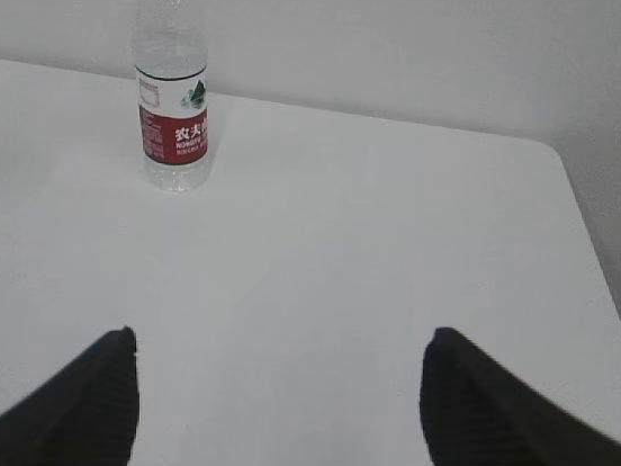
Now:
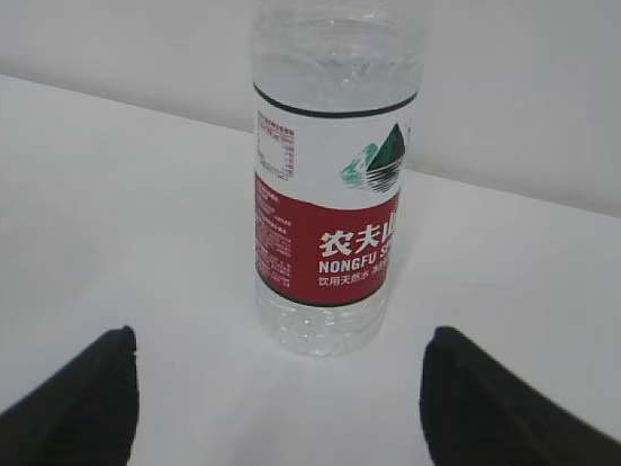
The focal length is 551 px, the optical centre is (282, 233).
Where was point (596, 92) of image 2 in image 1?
[303, 41]
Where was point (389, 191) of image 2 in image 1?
[202, 108]
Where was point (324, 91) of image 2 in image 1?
[168, 69]
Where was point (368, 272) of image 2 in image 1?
[198, 146]
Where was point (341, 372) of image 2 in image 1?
[192, 194]
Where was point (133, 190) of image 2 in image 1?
[46, 119]
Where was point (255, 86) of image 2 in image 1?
[136, 66]
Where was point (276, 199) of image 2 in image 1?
[152, 117]
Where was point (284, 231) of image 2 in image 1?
[158, 131]
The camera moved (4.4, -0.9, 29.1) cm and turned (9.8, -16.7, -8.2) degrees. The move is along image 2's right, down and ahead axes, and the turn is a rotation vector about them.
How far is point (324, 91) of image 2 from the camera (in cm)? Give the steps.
In image 1: (168, 69)
Lens distortion: small
With the camera's turn undone = (168, 69) rotated by (-9.8, 16.7, 8.2) degrees = (348, 167)
Parallax in y = 167 - 91 = 76 px
Pixels from centre = 167 - 233 = -66 px
Depth = (focal length * move down - pixels from centre * move ahead) / parallax = (551 * (-0.9) - (-66) * 29.1) / 76 = (-495.9 - (-1920.6)) / 76 = 1424.7 / 76 = 18.7 cm
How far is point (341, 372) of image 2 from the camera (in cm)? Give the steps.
In image 1: (192, 194)
Lens distortion: small
With the camera's turn undone = (192, 194) rotated by (-9.8, 16.7, 8.2) degrees = (353, 288)
Parallax in y = 288 - 372 = -84 px
Pixels from centre = 288 - 233 = 55 px
Depth = (focal length * move down - pixels from centre * move ahead) / parallax = (551 * (-0.9) - 55 * 29.1) / (-84) = (-495.9 - 1600.5) / (-84) = -2096.4 / (-84) = 25.0 cm
